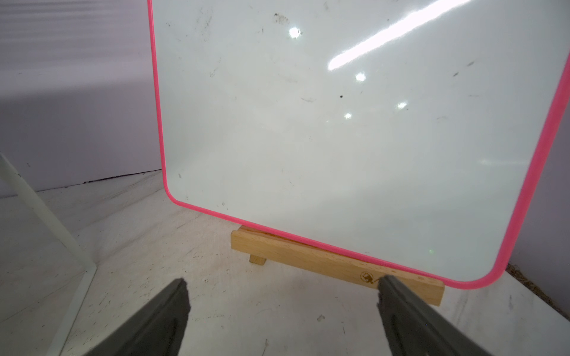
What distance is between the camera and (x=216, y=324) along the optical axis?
19.5 centimetres

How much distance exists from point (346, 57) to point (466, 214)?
14.1 cm

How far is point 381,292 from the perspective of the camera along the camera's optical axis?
90mm

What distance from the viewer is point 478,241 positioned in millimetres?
147

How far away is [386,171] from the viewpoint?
0.162m

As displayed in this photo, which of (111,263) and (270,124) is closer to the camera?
(270,124)

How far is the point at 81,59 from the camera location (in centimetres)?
32.1

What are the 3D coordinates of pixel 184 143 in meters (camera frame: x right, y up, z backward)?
(-0.118, 0.034, -0.243)

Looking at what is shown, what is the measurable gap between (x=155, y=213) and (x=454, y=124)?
38.9 centimetres

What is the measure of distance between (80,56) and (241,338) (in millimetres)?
448

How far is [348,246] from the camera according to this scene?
0.613ft

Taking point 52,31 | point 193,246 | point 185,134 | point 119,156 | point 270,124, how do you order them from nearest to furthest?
point 270,124 → point 185,134 → point 193,246 → point 52,31 → point 119,156

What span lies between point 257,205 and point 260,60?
0.441ft

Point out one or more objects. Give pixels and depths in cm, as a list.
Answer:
- pink-rimmed whiteboard (339, 123): 16.8 cm
- wooden stand (308, 255): 18.9 cm

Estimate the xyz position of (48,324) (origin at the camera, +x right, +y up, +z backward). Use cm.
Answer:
(-23.6, -14.3, -20.2)

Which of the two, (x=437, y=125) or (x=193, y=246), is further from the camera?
(x=193, y=246)

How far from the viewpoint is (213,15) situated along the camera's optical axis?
0.634 feet

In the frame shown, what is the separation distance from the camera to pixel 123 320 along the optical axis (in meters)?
0.202
